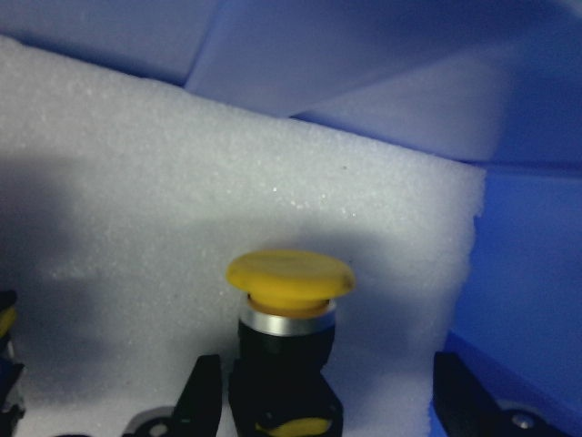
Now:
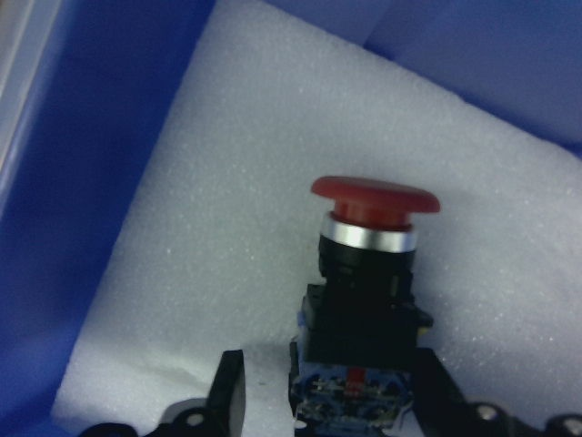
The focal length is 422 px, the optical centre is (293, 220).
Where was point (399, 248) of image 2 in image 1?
moved
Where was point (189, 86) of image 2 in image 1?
out of view
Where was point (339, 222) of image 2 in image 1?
moved
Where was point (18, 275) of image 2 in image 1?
out of view
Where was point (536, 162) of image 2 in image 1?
[138, 105]
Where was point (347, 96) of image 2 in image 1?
out of view
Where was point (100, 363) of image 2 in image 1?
out of view
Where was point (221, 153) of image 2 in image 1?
out of view
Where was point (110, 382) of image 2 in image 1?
out of view
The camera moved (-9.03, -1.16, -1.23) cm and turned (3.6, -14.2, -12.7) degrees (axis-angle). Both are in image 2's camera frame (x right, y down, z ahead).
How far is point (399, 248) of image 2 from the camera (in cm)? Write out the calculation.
Same point in image 1: it moved, so can't triangulate
Estimated depth ≈ 12.1 cm
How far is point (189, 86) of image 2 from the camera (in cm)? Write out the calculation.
Same point in image 1: out of view, so can't triangulate
Estimated depth ≈ 14.3 cm
